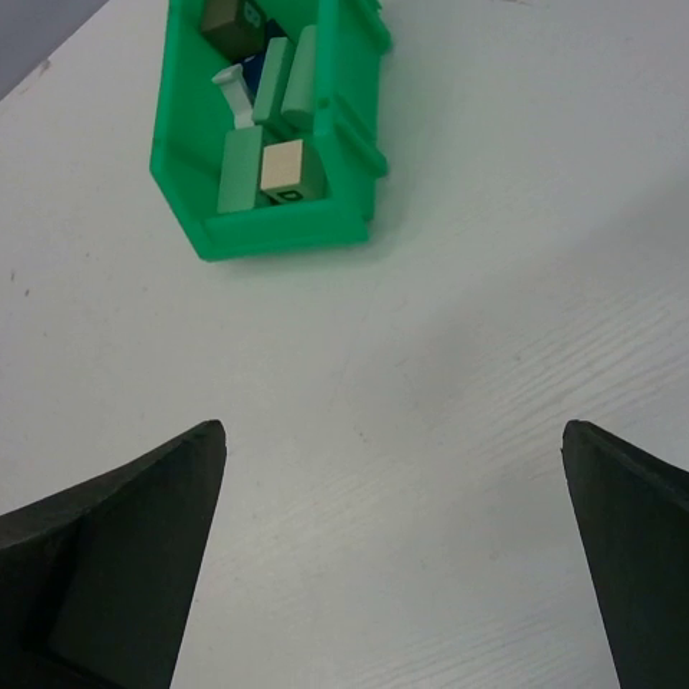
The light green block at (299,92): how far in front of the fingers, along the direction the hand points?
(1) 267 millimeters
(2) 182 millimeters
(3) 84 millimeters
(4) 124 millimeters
(1)
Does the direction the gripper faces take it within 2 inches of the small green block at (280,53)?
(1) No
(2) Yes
(1)
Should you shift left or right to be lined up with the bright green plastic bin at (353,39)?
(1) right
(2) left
(2)
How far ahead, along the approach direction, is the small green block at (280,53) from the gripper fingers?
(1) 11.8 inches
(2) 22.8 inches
(1)
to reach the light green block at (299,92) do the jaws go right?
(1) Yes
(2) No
(2)
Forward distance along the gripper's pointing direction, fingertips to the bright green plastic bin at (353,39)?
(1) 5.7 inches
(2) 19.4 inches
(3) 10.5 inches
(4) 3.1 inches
(3)
